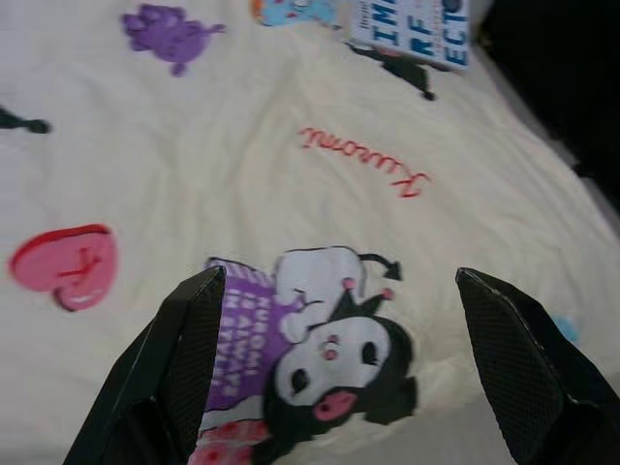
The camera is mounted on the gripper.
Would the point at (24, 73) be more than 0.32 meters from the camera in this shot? yes
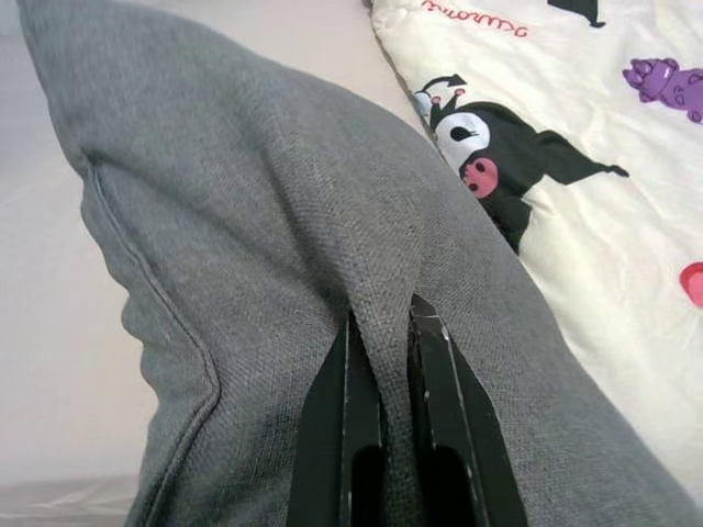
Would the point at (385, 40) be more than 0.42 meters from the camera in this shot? yes
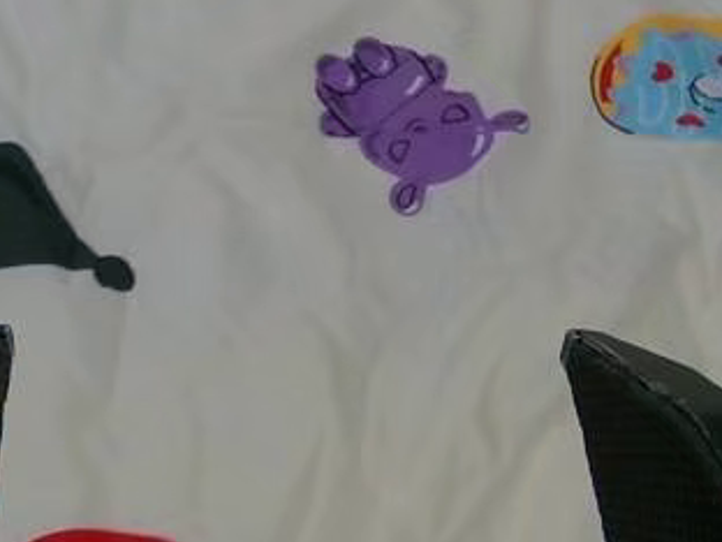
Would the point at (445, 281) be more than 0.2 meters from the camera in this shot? yes
